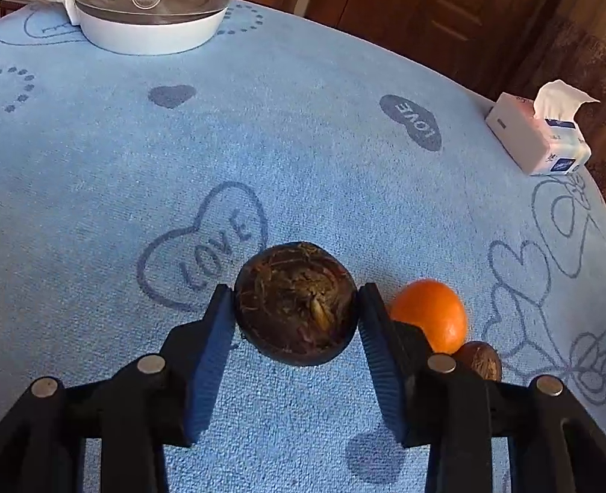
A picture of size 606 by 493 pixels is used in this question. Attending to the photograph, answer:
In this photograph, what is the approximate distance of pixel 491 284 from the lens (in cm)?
22.5

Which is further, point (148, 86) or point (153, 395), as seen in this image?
point (148, 86)

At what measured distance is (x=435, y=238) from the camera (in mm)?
233

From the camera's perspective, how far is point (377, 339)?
96 millimetres

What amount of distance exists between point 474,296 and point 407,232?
60mm

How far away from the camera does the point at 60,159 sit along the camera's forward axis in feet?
0.560

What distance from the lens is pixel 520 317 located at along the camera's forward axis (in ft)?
0.708

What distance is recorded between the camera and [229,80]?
0.856ft

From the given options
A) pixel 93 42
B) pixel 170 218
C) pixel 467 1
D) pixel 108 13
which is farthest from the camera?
pixel 467 1

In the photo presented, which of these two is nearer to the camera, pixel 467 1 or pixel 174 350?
pixel 174 350

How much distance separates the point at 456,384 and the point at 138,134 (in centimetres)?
20.8

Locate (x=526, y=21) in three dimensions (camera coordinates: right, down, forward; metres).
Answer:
(0.812, -0.764, 0.958)

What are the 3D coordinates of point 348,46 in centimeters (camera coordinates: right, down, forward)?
(5.2, -22.0, 36.6)

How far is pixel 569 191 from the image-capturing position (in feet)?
1.160

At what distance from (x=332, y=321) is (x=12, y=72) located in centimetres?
27.4

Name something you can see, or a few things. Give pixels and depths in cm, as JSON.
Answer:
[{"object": "tissue pack", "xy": [541, 135], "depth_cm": 31.3}, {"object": "dark brown round fruit", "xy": [296, 304], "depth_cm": 10.8}]

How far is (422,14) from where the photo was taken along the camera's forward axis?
1054 mm

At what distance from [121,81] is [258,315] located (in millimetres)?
211
